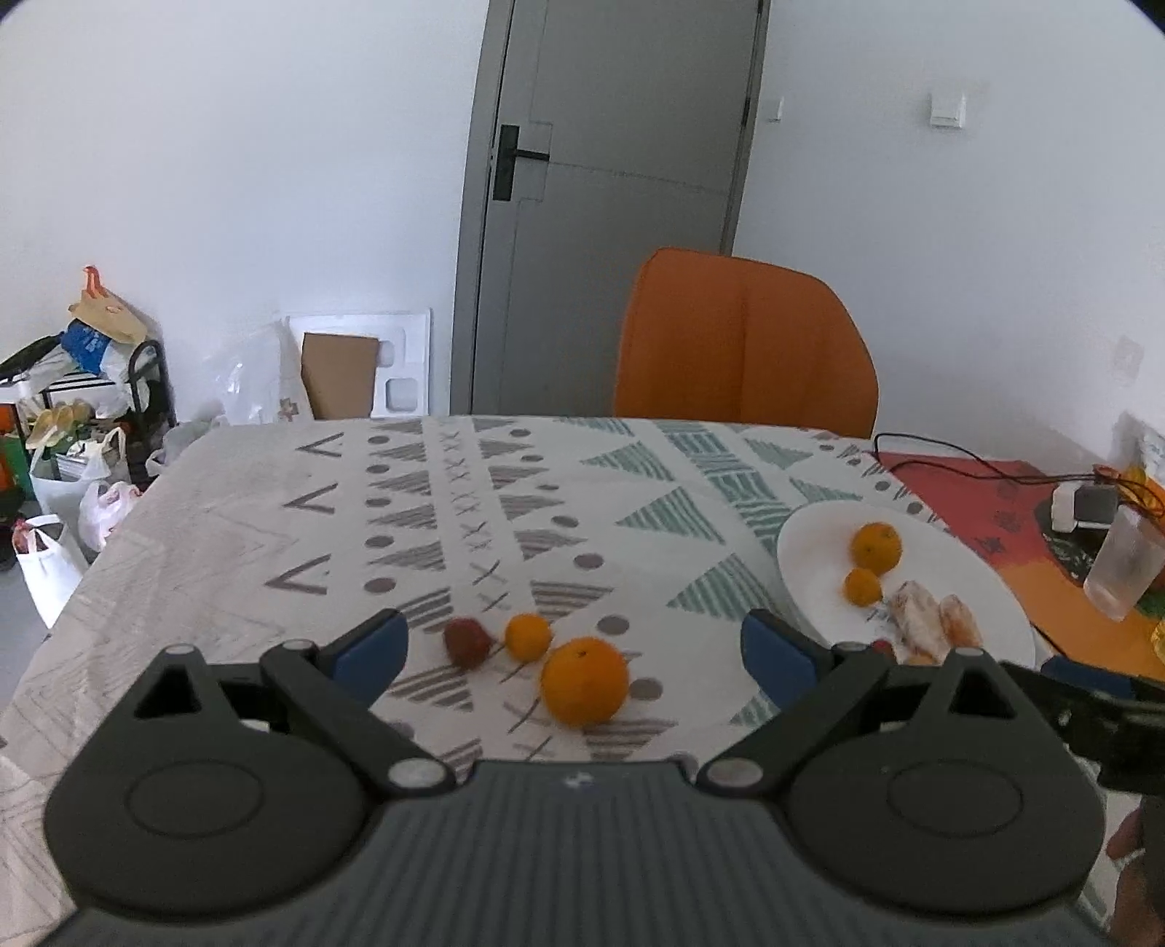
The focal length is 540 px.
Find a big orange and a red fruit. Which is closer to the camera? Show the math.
Big orange: pixel (585, 681), depth: about 22.7 cm
Red fruit: pixel (467, 643), depth: about 25.1 cm
Depths: 22.7 < 25.1
Closer: big orange
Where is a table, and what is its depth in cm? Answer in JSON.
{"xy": [241, 524], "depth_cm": 31.7}
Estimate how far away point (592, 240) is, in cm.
153.1
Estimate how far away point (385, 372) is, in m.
1.573
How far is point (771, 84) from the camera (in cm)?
127.6
